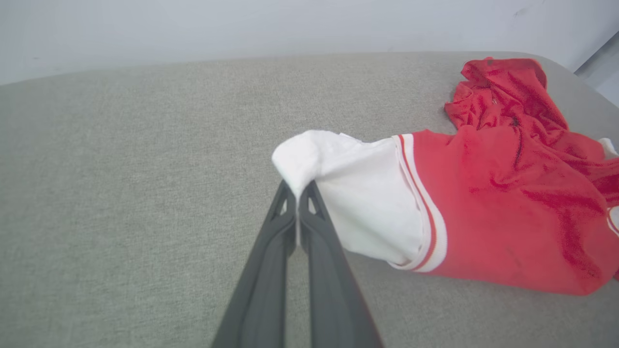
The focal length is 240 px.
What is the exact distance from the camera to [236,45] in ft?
1.63

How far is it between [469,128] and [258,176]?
0.23 meters

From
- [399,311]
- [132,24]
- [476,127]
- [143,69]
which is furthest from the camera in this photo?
[132,24]

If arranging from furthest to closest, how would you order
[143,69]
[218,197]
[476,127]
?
[143,69]
[476,127]
[218,197]

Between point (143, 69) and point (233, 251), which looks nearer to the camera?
point (233, 251)

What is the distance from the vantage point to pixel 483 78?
30.1 cm

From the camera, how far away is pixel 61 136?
9.25 inches

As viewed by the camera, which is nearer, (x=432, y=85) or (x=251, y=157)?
(x=251, y=157)

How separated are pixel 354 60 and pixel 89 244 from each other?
1.271ft

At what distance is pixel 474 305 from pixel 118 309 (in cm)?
26.5

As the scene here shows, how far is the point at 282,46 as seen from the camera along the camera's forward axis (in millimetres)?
518

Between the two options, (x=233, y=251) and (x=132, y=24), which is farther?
(x=132, y=24)

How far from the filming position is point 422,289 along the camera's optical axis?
0.601 feet

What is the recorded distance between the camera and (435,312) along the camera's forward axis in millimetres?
176

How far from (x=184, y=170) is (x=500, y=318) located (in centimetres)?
29.7

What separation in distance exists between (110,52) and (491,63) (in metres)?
0.65

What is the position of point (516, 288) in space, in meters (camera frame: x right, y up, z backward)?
(0.178, -0.105, -0.192)

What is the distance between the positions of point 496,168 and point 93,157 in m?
0.39

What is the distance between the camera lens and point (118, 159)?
22.1 cm

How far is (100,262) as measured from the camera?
0.558ft

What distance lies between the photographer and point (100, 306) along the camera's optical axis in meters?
0.15

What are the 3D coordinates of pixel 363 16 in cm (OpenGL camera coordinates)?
(12.1, 32.4, -50.4)

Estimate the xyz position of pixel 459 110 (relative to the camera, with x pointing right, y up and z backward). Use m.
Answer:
(0.183, 0.067, -0.282)
